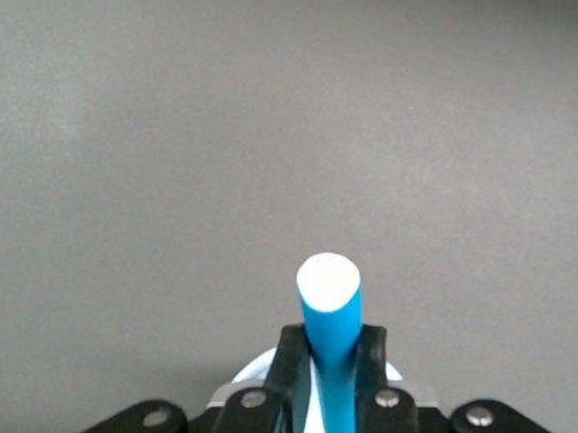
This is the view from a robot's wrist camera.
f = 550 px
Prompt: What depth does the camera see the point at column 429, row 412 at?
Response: approximately 12.3 cm

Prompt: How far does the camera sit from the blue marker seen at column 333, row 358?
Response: approximately 15.2 cm

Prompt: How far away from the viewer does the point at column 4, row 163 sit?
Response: approximately 34.1 cm

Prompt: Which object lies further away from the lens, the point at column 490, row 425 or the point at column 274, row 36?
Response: the point at column 274, row 36

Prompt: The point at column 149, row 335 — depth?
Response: approximately 32.6 cm

